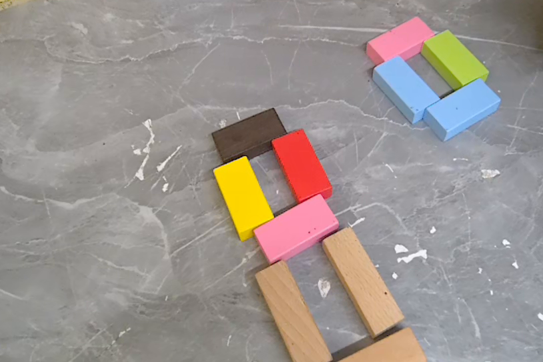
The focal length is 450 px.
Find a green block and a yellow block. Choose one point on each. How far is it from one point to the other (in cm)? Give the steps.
Green block: pixel (456, 64), depth ≈ 40.5 cm
Yellow block: pixel (238, 183), depth ≈ 36.0 cm
Gap in the image plane ≈ 21.7 cm
Depth gap = 40.5 − 36.0 = 4.5 cm
Straight-line distance = √(gap in the image plane² + depth gap²) = √(21.7² + 4.5²) = 22.2 cm
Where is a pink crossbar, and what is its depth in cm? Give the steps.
Location: (398, 41)
Edges: (372, 59), (429, 28)
Size in pixels = √((429 − 372)² + (59 − 28)²) = 65 px
Real size ≈ 6.4 cm
Distance = focal length × real size ÷ size in pixels = 450 × 6.4 ÷ 65 = 44.3 cm
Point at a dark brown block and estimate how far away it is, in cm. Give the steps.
Location: (247, 139)
Edges: (218, 151), (282, 124)
Size in pixels = √((282 − 218)² + (151 − 124)²) = 69 px
Real size ≈ 5.9 cm
Distance = focal length × real size ÷ size in pixels = 450 × 5.9 ÷ 69 = 38.5 cm
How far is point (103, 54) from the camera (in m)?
0.453
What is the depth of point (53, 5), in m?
0.490
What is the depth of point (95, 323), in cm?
32.9
